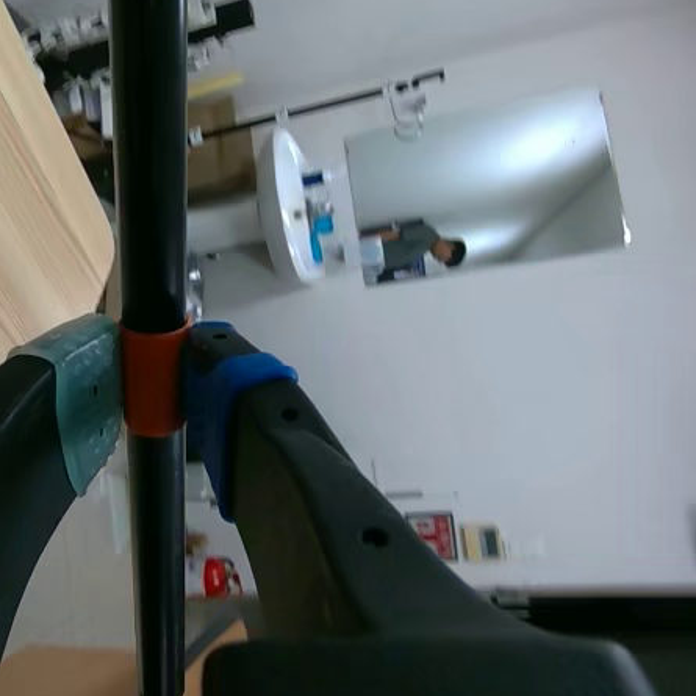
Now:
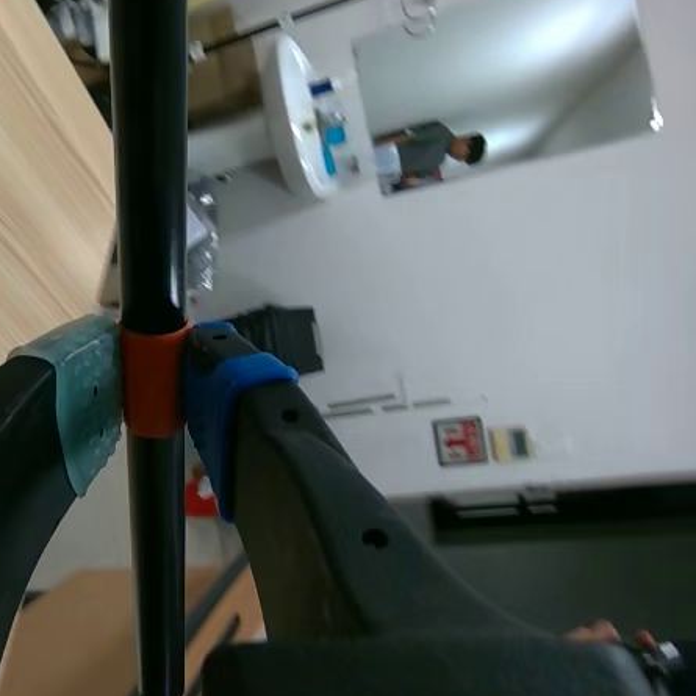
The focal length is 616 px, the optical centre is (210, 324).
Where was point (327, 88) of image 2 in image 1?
[318, 180]
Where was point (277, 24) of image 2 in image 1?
[274, 118]
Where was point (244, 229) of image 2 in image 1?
[230, 307]
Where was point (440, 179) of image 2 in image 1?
[423, 273]
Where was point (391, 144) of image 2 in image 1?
[377, 238]
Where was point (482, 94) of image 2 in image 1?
[465, 198]
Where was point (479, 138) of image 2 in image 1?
[460, 243]
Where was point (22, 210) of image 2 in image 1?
[10, 278]
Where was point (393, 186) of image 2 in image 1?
[376, 277]
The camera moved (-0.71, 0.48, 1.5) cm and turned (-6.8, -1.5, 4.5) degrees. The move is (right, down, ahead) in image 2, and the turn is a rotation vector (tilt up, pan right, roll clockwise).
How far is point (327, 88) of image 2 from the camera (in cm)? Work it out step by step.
Same point in image 1: (318, 180)
Lens distortion: small
Corrected for the turn = (318, 180) rotated by (6.8, 1.5, -4.5) degrees = (324, 90)
Disparity in x = 324 - 327 = -3 px, too small to triangulate
Depth by eye ~ 225.3 cm
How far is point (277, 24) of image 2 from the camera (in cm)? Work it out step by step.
Same point in image 1: (274, 118)
Lens distortion: small
Corrected for the turn = (274, 118) rotated by (6.8, 1.5, -4.5) degrees = (274, 27)
Disparity in x = 274 - 277 = -3 px, too small to triangulate
Depth by eye ~ 157.9 cm
